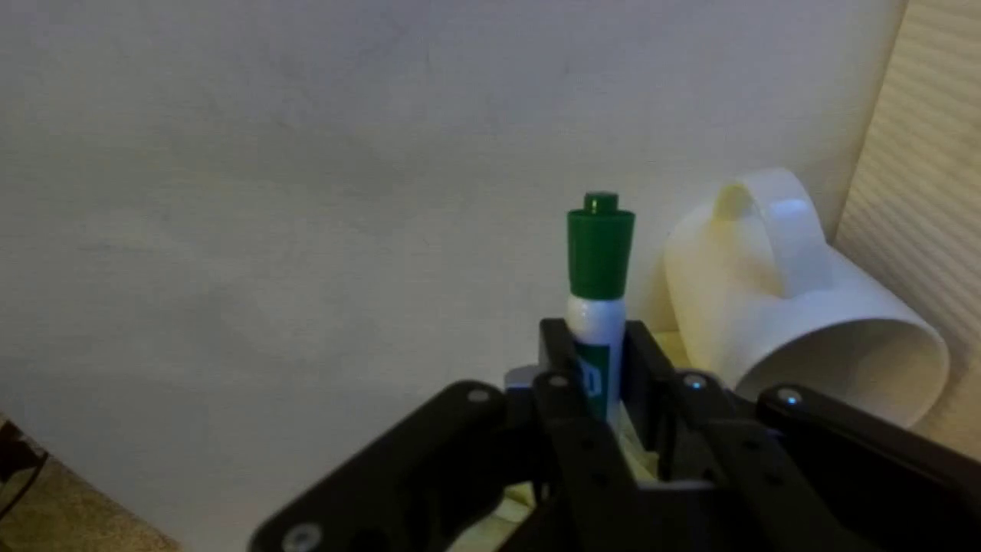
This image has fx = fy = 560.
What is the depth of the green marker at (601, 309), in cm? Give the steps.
Real size: about 1.6 cm
Opposite edges: (567, 306), (624, 311)
Apparent size = sqrt((624 - 567)^2 + (311 - 306)^2) = 57 px
Depth = focal length * real size / apparent size = 560 * 1.6 / 57 = 15.7 cm
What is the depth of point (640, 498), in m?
0.085
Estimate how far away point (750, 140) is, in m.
0.261
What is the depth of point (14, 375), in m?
0.315
